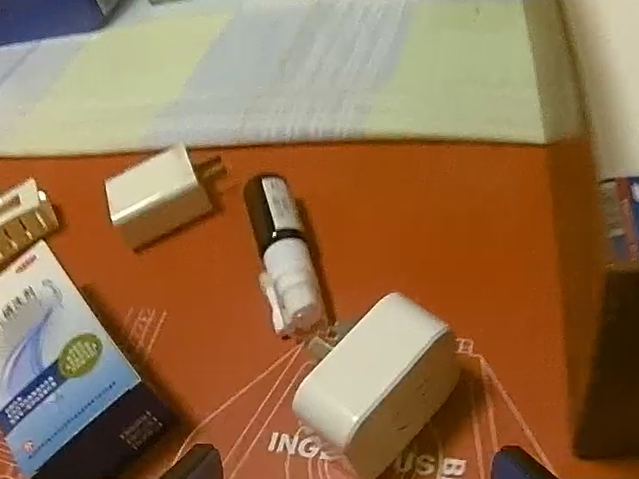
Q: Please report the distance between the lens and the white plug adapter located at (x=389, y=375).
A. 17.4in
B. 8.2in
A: B
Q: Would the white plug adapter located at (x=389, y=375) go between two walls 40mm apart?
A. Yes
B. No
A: B
